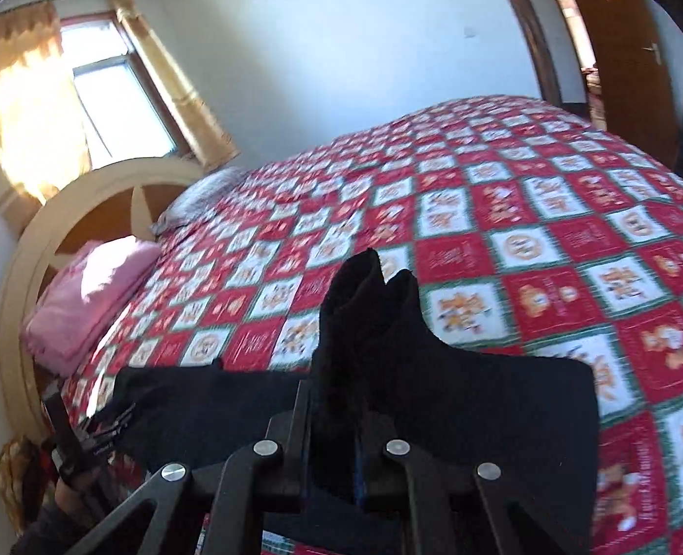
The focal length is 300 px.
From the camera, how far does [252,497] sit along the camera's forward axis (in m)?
0.055

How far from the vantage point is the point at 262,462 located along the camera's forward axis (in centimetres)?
6.8

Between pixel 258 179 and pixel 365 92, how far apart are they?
1.279m

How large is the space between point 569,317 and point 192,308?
59.0 cm

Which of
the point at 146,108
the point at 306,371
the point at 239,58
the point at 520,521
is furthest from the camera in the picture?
the point at 239,58

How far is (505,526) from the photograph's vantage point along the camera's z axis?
4.1cm

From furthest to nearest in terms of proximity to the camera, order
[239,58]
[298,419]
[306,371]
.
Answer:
[239,58], [306,371], [298,419]

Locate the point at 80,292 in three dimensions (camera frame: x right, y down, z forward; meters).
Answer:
(-0.791, 0.020, 0.660)

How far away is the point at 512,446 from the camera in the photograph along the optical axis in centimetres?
16.1

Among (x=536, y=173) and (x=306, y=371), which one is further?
(x=536, y=173)

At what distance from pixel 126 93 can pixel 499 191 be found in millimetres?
2254

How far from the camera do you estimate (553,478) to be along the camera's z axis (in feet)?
0.419

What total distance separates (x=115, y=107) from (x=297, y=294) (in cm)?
198.2

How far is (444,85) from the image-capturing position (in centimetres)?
183.5

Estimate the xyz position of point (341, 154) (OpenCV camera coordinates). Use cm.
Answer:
(0.4, -45.6, 104.6)

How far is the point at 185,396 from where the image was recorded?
31.9 centimetres

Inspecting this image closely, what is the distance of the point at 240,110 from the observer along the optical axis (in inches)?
85.29

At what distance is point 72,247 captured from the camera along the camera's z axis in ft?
2.994

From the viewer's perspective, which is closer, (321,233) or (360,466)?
(360,466)

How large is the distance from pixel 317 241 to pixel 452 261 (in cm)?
27.4

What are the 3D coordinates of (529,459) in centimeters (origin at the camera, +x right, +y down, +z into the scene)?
(13.2, 11.9, 14.8)

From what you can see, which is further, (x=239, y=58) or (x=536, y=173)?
(x=239, y=58)

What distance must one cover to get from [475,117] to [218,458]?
115.8 cm
